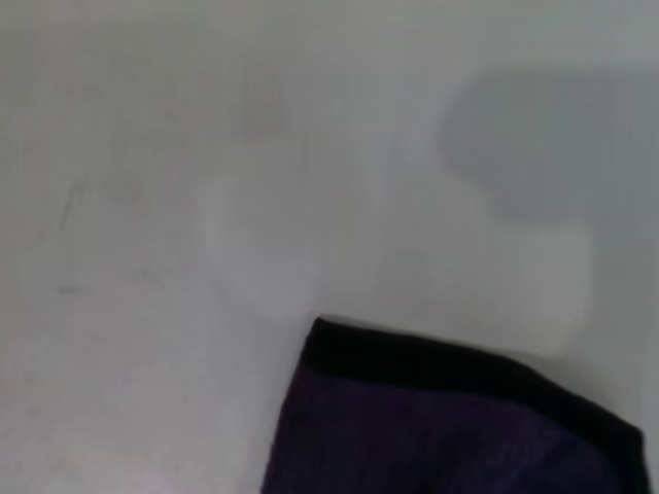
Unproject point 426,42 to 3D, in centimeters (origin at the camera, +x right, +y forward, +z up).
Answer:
(3.2, 22.3, 7.3)

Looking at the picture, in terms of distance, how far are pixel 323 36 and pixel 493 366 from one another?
0.130m

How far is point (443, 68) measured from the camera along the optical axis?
0.222 meters

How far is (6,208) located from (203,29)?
0.095 meters

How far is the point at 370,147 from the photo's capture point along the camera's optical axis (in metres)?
0.219

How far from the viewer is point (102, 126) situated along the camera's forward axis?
22.4 cm

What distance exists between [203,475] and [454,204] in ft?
0.412

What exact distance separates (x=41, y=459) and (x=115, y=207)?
0.090m

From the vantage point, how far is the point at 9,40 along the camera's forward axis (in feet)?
0.749

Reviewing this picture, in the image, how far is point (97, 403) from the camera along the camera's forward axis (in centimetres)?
21.5

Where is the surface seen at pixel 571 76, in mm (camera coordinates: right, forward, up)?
(82, 220, 60)

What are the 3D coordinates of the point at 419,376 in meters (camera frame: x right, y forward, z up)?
(0.028, 0.210, -0.043)

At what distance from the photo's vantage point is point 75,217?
8.71 inches

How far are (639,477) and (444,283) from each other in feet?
0.283

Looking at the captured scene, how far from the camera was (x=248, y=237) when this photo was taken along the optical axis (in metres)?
0.218

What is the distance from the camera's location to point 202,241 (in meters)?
0.218

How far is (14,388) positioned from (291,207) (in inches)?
4.47

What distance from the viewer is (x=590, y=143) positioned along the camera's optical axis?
21.7 cm
